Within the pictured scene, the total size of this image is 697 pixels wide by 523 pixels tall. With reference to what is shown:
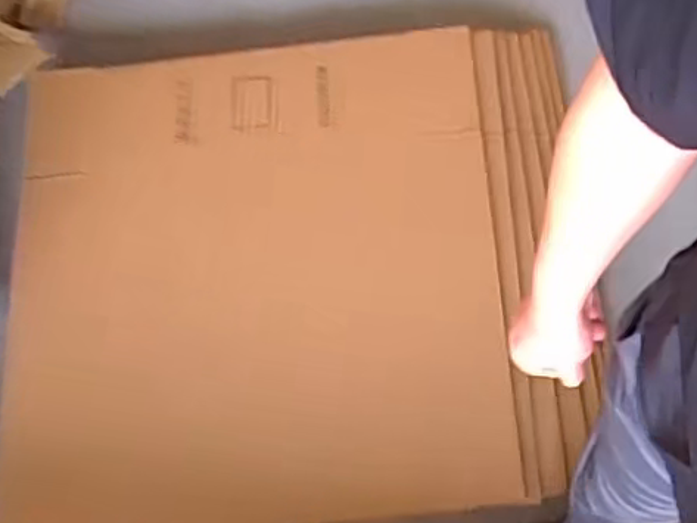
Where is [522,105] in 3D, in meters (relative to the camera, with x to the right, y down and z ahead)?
(0.314, -0.282, 1.435)

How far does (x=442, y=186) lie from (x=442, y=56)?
0.24 meters

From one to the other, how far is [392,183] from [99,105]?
0.54 meters

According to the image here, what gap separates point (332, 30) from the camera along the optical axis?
182.0 centimetres

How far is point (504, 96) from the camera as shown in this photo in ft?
4.72

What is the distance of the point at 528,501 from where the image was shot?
1240 mm

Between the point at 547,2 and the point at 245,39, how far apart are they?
2.185 feet

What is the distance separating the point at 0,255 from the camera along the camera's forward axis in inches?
66.78

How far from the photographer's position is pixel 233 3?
182.3cm

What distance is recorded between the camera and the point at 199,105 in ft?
5.07

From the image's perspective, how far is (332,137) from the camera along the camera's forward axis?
1503 mm

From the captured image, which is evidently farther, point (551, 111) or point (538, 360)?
point (551, 111)

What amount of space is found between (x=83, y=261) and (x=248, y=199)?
292 millimetres

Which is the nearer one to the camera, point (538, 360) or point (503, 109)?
point (538, 360)

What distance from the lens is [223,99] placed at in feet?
5.04

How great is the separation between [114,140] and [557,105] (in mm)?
794

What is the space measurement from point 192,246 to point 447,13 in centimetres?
73.8

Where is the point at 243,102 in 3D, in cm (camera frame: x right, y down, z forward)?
(-18.0, -29.0, 153.6)

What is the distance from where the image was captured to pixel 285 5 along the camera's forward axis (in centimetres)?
182.3

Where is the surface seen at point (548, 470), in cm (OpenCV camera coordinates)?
(30.9, 32.0, 123.6)
